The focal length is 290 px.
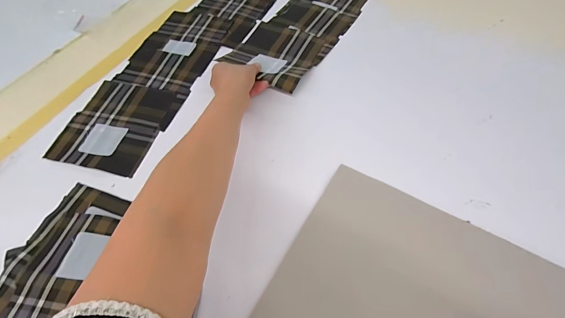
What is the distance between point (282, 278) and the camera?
1.079ft

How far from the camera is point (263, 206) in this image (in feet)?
1.250

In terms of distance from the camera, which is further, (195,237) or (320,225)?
(320,225)

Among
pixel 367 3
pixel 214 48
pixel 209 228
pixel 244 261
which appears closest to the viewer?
pixel 209 228

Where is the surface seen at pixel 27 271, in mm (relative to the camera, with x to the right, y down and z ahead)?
(-292, 129, 338)

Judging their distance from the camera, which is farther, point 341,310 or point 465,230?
point 465,230

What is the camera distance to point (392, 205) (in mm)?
372

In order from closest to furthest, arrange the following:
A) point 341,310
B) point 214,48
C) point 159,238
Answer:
point 159,238 → point 341,310 → point 214,48

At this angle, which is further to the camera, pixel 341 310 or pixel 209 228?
pixel 341 310

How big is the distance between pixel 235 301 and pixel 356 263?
0.467 feet

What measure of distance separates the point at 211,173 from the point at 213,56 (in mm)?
320

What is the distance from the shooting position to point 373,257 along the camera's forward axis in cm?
34.5

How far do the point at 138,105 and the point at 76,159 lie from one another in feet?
0.404

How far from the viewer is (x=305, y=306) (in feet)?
1.027

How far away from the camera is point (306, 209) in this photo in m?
0.391

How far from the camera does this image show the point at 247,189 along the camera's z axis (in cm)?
38.5

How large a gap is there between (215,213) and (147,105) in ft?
0.938

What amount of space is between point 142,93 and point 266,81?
214mm

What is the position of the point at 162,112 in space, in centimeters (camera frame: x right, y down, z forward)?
(-19.6, -7.6, 48.0)

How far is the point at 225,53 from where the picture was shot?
543mm

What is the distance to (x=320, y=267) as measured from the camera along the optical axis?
337 mm

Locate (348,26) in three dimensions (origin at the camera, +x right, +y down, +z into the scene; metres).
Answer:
(0.129, -0.261, 0.580)

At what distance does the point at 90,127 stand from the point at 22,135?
107 mm
